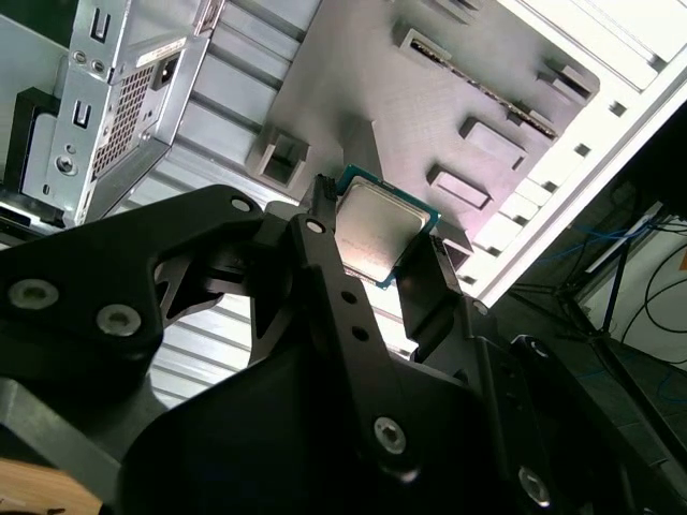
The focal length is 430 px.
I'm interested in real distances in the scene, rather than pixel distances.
How far is the spot at pixel x=429, y=455 away from the spot at pixel x=87, y=325? Round it.

6 cm

Distance of the spot at pixel x=601, y=34 from the lens? Round it.

31 cm

What is the distance between the camera and the spot at pixel x=429, y=455? Round it.

7 cm

How much farther than the spot at pixel x=87, y=325 is the spot at pixel x=511, y=250 from the camera? Round it.

36 cm

Tell me the distance from the camera to the spot at pixel x=546, y=298. Round it.

146 cm

How far into the scene is the spot at pixel x=610, y=400, counting from the camera? Round it.

186 cm

Say whether the spot at pixel x=225, y=131 is located less than 20 cm from the camera that shot this.

No

